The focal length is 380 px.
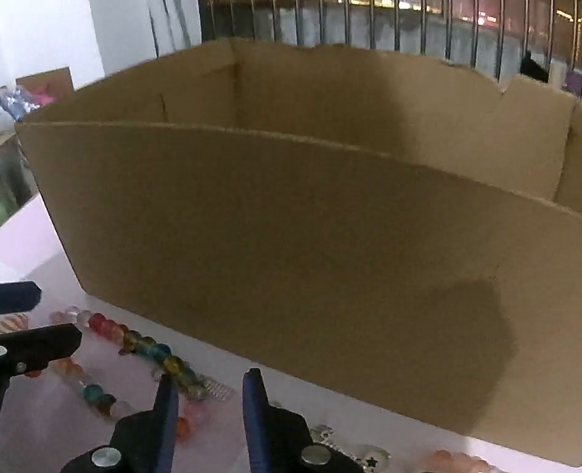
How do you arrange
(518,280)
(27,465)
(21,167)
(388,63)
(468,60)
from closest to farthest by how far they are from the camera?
1. (518,280)
2. (27,465)
3. (388,63)
4. (21,167)
5. (468,60)

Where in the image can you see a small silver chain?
[322, 434]

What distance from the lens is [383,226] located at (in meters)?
0.100

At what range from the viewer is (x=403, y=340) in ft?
0.403

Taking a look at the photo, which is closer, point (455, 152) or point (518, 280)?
point (518, 280)

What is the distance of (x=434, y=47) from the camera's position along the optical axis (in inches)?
75.68

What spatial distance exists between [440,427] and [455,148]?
217mm

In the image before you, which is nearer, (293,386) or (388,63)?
(293,386)

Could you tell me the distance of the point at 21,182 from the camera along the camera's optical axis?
107.1 centimetres

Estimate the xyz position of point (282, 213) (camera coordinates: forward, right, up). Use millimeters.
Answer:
(111, -3, 7)

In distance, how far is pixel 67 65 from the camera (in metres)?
1.094

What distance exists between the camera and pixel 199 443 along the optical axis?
0.448ft

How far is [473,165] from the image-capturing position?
28.4cm

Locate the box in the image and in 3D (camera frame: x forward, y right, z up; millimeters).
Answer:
(335, 268), at (116, 14, -9)

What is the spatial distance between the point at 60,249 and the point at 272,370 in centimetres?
18.6

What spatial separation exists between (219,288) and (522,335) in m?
0.112

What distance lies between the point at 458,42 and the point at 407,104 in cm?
208.6

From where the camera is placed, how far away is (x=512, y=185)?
0.912ft

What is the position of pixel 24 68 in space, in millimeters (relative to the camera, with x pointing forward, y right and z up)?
(1141, -1000, 736)
